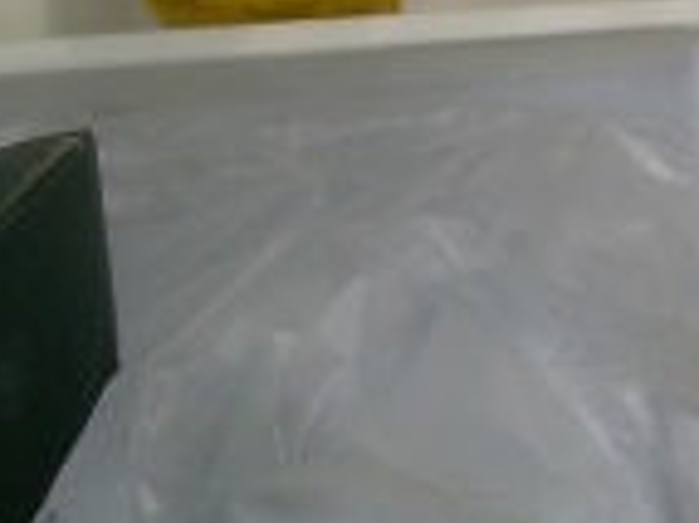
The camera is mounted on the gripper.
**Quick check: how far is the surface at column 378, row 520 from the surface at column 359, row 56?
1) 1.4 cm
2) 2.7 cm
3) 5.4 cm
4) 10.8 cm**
4)

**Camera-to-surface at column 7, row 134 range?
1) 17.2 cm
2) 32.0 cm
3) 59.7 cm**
1)

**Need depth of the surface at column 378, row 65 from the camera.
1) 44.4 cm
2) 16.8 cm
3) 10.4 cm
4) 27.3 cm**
2)

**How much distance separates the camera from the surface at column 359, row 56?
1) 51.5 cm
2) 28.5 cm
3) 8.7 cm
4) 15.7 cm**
4)

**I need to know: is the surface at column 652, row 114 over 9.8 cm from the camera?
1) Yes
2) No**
1)

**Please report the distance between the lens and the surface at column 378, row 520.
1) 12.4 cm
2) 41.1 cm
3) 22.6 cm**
3)

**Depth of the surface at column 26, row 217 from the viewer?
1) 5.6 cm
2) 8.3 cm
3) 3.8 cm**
2)

